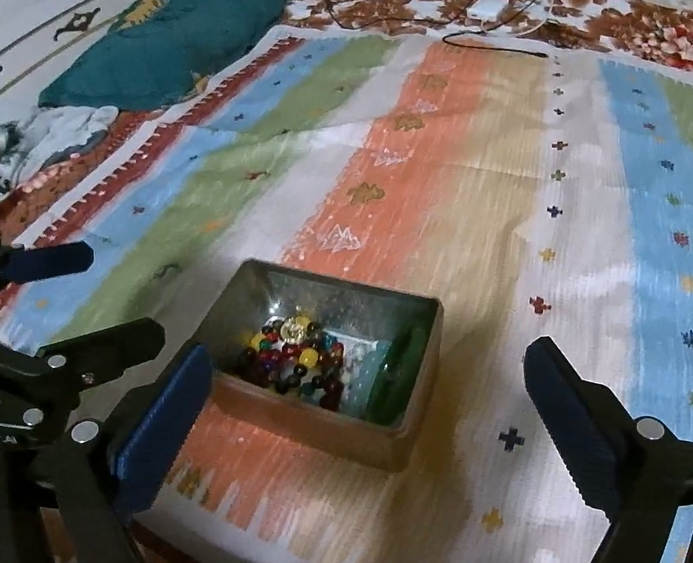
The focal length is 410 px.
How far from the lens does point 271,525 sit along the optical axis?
216 millimetres

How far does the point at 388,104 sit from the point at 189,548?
1.802 ft

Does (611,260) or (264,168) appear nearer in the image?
(611,260)

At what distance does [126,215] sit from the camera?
1.497ft

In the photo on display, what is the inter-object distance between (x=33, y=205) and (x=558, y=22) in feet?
3.424

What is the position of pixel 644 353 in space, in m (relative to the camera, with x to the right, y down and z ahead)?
(0.222, 0.061, 0.246)

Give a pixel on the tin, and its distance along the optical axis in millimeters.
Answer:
(410, 326), 268 millimeters

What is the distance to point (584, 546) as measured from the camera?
0.567 ft

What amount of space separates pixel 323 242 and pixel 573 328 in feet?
0.754

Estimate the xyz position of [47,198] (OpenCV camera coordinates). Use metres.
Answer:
(-0.465, -0.112, 0.501)

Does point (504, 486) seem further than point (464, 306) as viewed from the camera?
No

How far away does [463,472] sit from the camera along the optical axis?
22.4 cm

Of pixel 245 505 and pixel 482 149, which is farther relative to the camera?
pixel 482 149

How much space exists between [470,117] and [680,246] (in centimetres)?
30.6

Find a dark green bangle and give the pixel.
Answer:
(399, 368)

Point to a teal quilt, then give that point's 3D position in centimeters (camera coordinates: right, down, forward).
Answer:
[175, 41], at (-35.7, -47.1, 67.4)

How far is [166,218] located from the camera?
1.437 feet

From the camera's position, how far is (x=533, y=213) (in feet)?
1.179

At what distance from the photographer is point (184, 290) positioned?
0.356 m

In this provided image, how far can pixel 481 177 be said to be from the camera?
0.404 meters
